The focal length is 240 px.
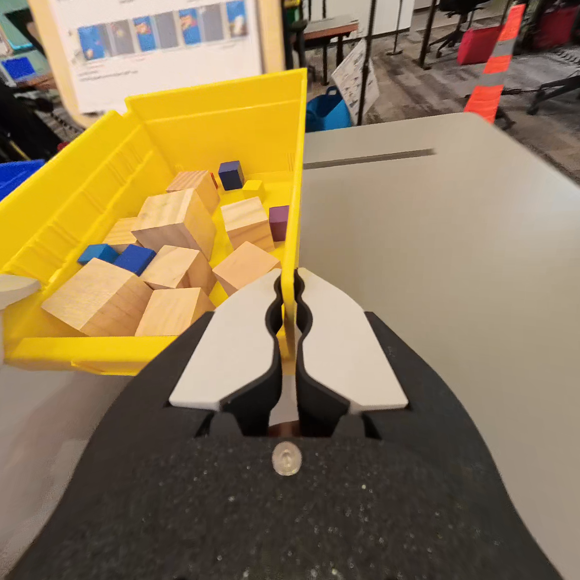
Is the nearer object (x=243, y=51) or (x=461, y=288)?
(x=461, y=288)

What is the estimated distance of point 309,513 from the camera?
0.139 feet

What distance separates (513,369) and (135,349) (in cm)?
27.8

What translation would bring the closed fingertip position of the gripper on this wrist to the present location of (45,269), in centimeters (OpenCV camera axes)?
(-18.9, -0.6, 4.6)

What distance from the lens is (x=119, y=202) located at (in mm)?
257

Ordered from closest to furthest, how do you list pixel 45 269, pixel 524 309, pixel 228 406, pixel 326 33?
pixel 228 406 → pixel 45 269 → pixel 524 309 → pixel 326 33

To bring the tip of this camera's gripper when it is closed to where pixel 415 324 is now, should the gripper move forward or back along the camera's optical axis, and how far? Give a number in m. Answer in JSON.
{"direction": "forward", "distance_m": 0.089}

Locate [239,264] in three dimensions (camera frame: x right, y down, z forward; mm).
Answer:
(-39, -19, 187)

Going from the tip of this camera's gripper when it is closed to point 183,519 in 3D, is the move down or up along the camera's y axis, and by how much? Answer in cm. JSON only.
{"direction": "down", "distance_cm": 4.9}

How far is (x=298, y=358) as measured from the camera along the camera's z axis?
2.98 inches

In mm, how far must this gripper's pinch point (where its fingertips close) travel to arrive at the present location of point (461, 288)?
208

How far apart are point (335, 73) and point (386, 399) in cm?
233.7

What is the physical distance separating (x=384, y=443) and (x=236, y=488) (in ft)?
0.102

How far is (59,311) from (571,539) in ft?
1.127

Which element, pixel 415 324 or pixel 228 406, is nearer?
pixel 228 406

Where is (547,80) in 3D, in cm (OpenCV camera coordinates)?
(247.9, -202.2, 234.5)

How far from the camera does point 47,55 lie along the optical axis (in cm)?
35.3

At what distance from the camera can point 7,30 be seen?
242.5 centimetres

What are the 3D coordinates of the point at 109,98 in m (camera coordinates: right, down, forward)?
(-0.267, -0.284, 0.360)

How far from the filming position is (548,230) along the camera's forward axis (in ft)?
0.934

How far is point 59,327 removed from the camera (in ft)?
0.628

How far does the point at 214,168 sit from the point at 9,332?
272 mm

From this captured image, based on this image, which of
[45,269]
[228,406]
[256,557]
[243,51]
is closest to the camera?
[256,557]

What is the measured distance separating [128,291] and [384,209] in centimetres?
32.7

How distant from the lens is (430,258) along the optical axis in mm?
281

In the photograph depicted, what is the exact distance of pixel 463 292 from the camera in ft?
0.811

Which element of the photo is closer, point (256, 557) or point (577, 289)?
point (256, 557)
